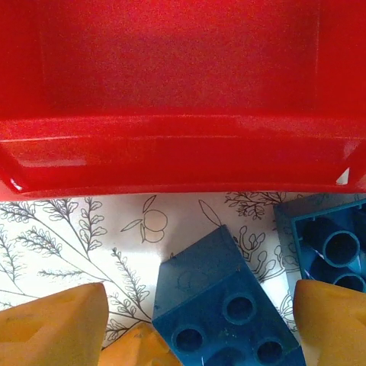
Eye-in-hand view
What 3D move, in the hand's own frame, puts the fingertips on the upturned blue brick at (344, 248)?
right 50 mm, up 7 mm, forward 14 mm
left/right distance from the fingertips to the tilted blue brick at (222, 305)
right 5 mm
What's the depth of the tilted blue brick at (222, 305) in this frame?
approximately 80 mm
